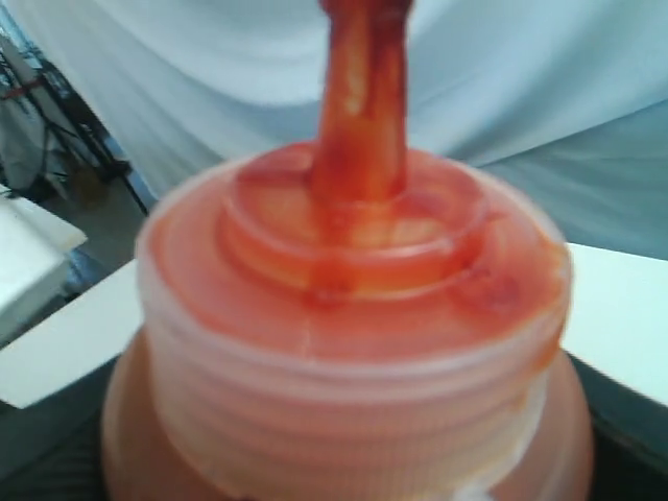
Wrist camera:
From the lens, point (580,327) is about 47.2 centimeters away.
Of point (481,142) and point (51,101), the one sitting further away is point (51,101).
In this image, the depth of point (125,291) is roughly 84.0 centimeters.
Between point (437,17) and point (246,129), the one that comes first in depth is point (437,17).
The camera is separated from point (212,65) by 131.1 centimeters.
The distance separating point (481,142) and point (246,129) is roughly 63.4 centimeters.
